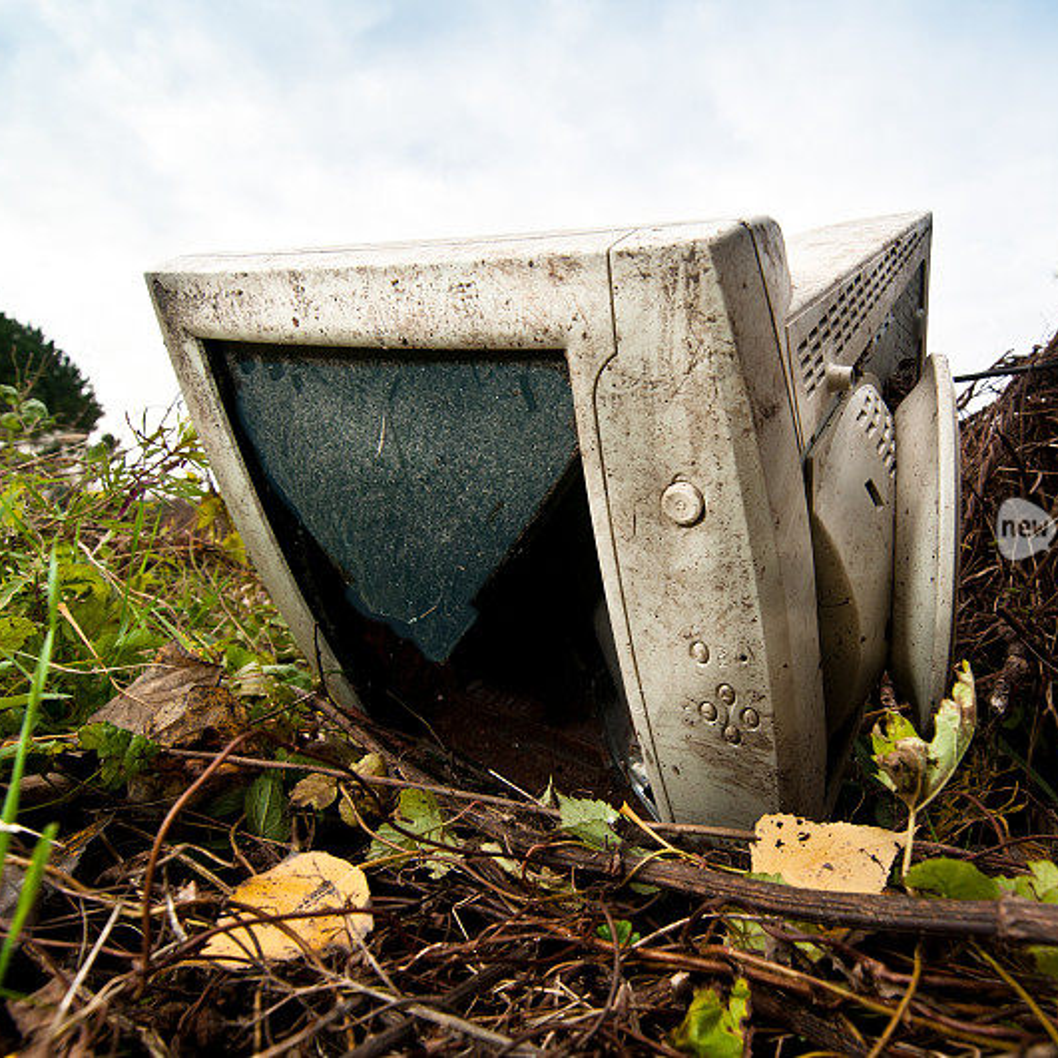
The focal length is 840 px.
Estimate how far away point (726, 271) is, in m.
0.34
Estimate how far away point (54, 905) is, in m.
0.40
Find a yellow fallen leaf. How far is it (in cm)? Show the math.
Pixel: (293, 899)
Opposite edges: (200, 953), (369, 883)
Apparent size = sqrt((369 - 200)**2 + (953 - 883)**2) = 183 px
Actual size ~ 8.2 cm
Distance = focal length * actual size / apparent size = 840 * 8.2 / 183 = 37.6 cm
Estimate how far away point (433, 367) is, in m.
0.41
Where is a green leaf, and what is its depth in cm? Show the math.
Pixel: (923, 756)
Opposite edges: (887, 788), (973, 674)
Apparent size = sqrt((973 - 887)**2 + (788 - 674)**2) = 143 px
Actual size ~ 6.3 cm
Distance = focal length * actual size / apparent size = 840 * 6.3 / 143 = 37.0 cm
